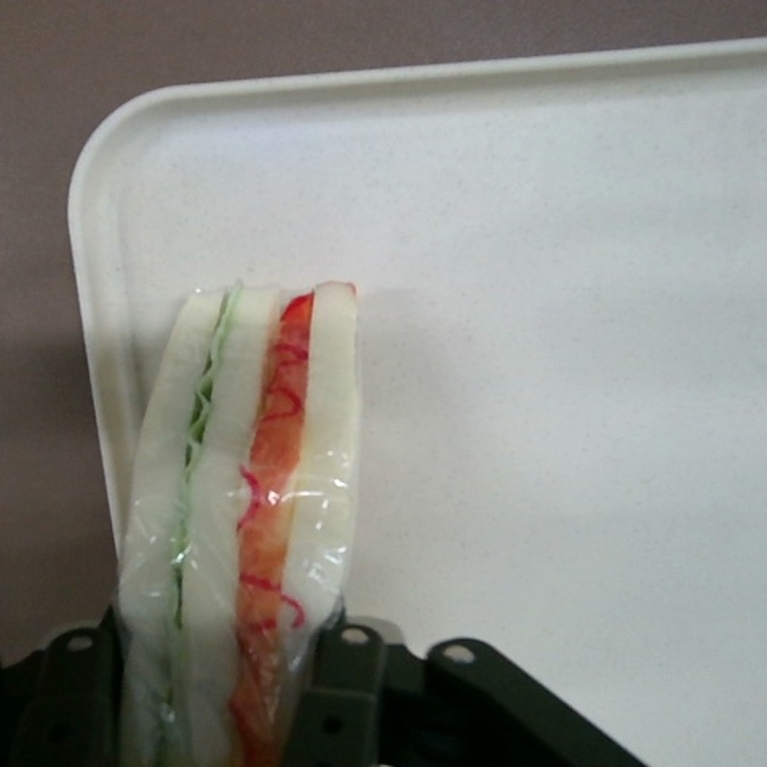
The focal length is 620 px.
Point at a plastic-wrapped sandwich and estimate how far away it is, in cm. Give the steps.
Position in the image: (237, 534)
Edges: (129, 517), (353, 531)
Apparent size = sqrt((353 - 129)^2 + (531 - 517)^2) = 224 px
Actual size ≈ 4.6 cm
Depth = focal length * actual size / apparent size = 620 * 4.6 / 224 = 12.7 cm
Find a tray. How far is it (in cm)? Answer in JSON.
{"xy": [574, 238], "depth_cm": 18.2}
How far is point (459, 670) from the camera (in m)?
0.105
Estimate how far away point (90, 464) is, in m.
0.199
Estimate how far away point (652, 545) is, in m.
0.199
